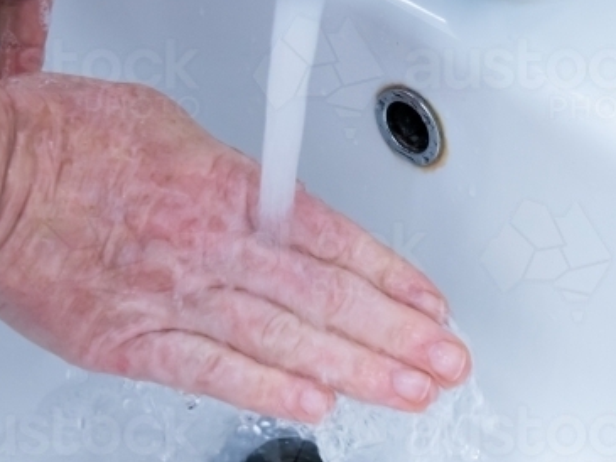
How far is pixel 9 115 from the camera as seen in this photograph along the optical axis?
0.48 metres

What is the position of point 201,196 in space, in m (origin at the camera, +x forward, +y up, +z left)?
(0.51, 0.01, 0.04)

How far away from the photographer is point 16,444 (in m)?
0.57

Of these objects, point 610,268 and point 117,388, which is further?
point 117,388

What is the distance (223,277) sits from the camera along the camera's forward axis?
51 cm

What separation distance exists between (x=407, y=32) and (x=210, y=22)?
0.34 ft

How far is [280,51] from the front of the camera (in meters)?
0.45

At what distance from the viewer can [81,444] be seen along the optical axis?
1.89 feet

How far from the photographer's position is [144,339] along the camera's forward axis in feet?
1.64

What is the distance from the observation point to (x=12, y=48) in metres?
0.57

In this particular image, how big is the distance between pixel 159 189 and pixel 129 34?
130mm

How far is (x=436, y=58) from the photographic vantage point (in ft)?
1.67

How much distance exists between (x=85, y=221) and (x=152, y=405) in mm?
118

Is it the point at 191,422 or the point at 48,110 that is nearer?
the point at 48,110

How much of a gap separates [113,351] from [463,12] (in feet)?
0.55

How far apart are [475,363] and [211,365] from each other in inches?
4.7

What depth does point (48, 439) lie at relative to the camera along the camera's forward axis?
0.57 m

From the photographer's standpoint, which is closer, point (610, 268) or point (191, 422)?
point (610, 268)

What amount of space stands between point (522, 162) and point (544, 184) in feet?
0.04

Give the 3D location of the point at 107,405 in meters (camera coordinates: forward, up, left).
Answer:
(0.59, -0.07, 0.08)

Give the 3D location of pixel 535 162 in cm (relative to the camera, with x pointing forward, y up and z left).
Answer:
(50, 2, -8)
